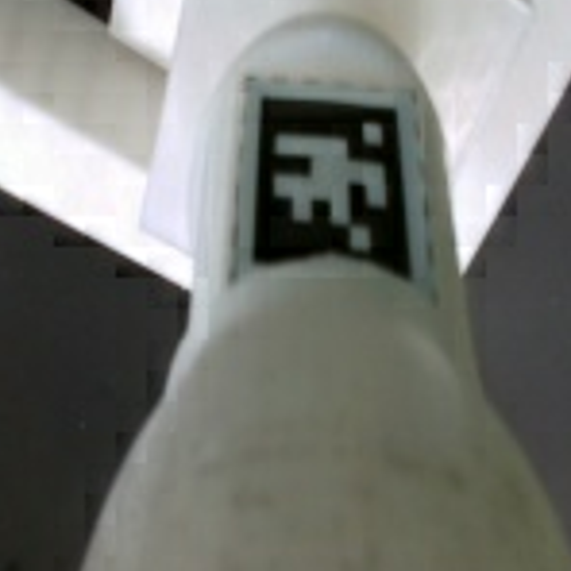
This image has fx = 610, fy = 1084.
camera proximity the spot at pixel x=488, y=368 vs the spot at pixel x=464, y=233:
The spot at pixel x=464, y=233.
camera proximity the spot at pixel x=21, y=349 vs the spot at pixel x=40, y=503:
The spot at pixel x=21, y=349.
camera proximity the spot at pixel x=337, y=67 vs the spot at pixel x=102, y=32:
The spot at pixel x=337, y=67.
